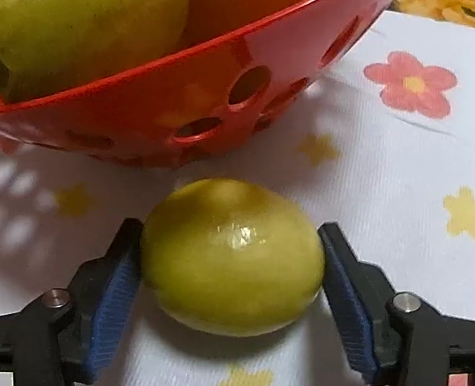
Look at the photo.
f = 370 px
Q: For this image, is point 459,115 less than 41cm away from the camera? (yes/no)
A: yes
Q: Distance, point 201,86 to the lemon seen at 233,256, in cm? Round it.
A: 4
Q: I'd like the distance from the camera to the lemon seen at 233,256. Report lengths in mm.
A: 97
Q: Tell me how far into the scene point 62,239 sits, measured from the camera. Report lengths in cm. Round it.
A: 15
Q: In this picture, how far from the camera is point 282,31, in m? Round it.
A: 0.07
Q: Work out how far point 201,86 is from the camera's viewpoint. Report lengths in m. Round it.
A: 0.07
